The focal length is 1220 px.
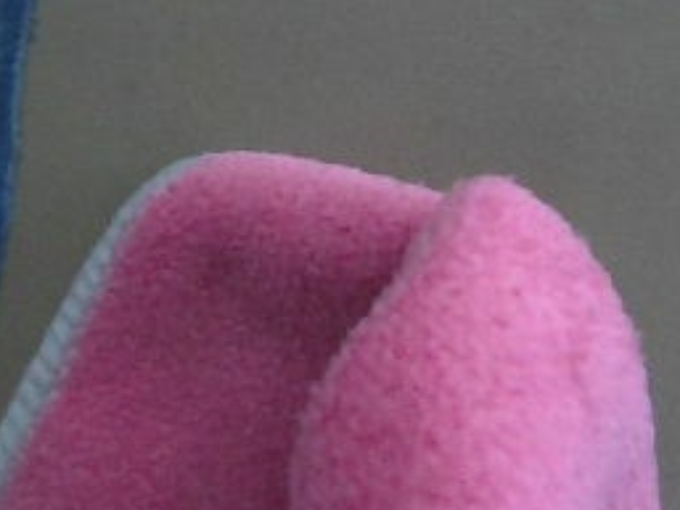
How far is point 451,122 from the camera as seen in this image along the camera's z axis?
0.220 m

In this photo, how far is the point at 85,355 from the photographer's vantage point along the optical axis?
0.748ft

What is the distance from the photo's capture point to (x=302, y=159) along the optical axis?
0.222 m

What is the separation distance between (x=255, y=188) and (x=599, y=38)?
2.65 inches

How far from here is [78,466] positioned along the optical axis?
230mm

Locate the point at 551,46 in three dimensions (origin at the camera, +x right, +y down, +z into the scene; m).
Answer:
(0.038, -0.038, 0.217)

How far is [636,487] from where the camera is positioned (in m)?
0.171

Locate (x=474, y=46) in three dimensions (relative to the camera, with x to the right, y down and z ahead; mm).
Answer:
(24, -38, 218)

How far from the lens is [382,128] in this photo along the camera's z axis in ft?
0.724

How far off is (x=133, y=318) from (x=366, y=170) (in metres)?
0.050

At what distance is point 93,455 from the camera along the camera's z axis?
9.04 inches

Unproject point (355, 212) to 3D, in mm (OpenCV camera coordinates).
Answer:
(3, -7, 207)

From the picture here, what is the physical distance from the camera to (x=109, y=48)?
221mm

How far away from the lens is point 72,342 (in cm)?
22.8
